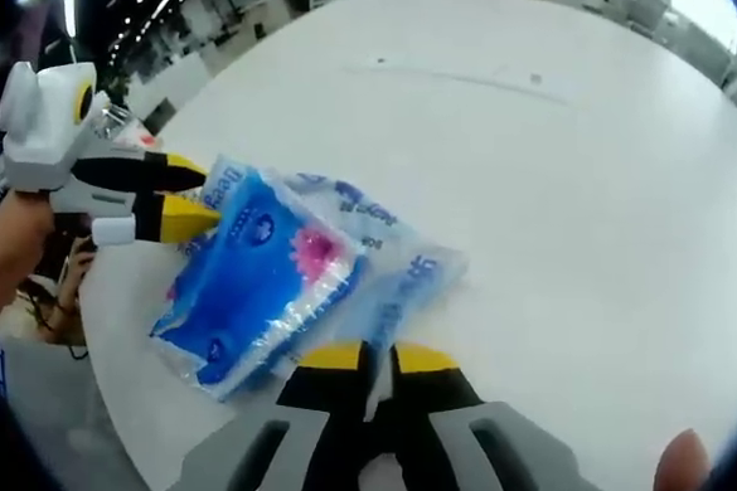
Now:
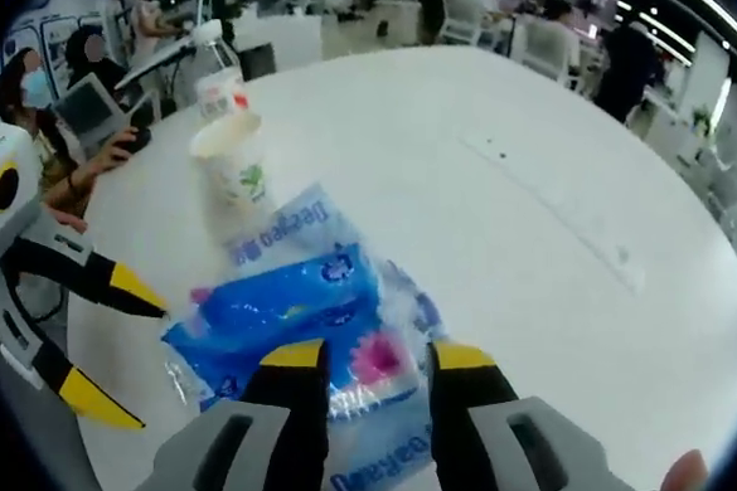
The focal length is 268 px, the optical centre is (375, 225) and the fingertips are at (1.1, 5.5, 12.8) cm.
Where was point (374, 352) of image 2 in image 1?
[310, 246]
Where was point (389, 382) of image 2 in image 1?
[336, 264]
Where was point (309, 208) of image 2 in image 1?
[223, 177]
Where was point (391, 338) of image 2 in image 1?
[319, 227]
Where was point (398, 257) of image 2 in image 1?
[314, 171]
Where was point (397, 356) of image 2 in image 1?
[332, 239]
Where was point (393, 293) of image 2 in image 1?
[312, 197]
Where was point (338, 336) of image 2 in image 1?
[272, 249]
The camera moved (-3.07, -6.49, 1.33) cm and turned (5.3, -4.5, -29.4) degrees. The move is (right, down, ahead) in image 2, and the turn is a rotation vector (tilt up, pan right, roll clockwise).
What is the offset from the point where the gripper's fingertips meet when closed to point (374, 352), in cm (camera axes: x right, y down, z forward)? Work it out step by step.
Same point in image 1: (310, 246)
Lens distortion: too large to triangulate
Depth by eye ≈ 14.0 cm
Right of the camera ≈ -0.1 cm
Down from the camera ≈ 7.2 cm
From the fingertips = (right, down, depth) − fingertips = (-0.1, 7.2, 14.0) − (1.1, 5.5, 12.8) = (-1.2, 1.7, 1.2) cm
Would the fingertips close on that exact spot? maybe
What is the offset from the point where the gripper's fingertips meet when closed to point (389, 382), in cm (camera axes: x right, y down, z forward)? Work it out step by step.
Same point in image 1: (336, 264)
Lens distortion: too large to triangulate
Depth by eye ≈ 13.4 cm
Right of the camera ≈ 0.8 cm
Down from the camera ≈ 8.9 cm
From the fingertips = (right, down, depth) − fingertips = (0.8, 8.9, 13.4) − (1.1, 5.5, 12.8) = (-0.3, 3.4, 0.6) cm
Would the fingertips close on that exact spot? no
